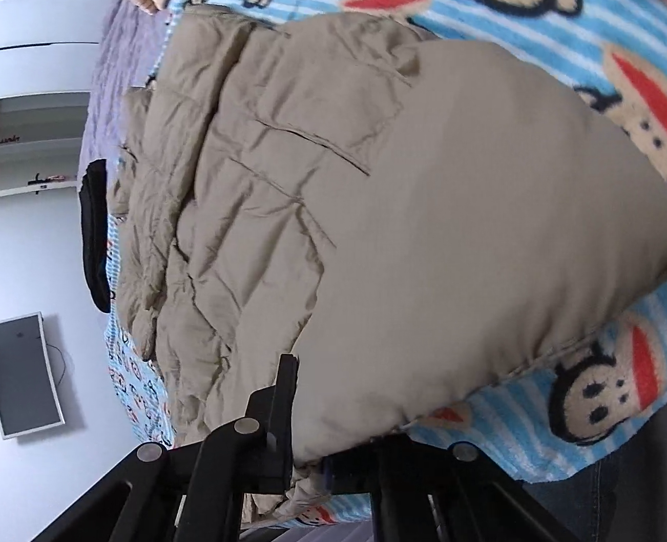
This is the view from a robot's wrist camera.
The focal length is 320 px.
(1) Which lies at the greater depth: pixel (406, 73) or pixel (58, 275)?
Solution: pixel (58, 275)
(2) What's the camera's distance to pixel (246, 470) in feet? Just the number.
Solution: 0.2
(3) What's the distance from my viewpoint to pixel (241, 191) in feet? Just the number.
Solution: 0.7
